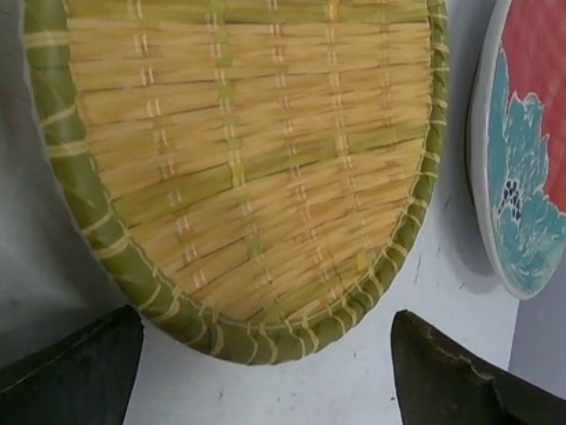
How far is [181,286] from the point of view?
5.50 inches

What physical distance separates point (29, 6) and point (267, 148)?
0.273ft

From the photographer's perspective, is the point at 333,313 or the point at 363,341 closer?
the point at 333,313

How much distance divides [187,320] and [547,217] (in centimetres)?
33.9

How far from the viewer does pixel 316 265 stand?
190 mm

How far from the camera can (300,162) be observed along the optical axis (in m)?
0.185

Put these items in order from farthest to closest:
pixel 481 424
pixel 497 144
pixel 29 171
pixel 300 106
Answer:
pixel 497 144 > pixel 300 106 > pixel 29 171 > pixel 481 424

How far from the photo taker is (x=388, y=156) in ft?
0.716

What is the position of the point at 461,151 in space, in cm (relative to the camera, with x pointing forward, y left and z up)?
(31.1, -10.2, 3.5)

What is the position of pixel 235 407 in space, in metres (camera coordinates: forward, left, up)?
(0.184, 0.017, -0.068)

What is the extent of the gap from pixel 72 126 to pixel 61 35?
17mm

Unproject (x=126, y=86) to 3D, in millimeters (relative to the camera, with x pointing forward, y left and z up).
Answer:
(127, 36, 29)

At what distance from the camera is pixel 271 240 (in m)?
0.173

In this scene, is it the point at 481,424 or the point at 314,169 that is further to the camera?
the point at 314,169

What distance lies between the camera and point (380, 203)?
0.215 m

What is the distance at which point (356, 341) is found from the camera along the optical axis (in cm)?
24.1

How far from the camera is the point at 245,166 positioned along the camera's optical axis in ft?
0.543

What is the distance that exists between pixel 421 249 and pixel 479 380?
0.639 feet

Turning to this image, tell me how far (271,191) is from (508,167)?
0.724 ft

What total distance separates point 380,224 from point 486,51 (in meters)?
0.114

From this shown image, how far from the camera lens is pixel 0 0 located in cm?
11.8

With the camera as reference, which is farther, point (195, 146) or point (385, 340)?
point (385, 340)

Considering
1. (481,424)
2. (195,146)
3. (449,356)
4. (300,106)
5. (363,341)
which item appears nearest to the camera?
(481,424)
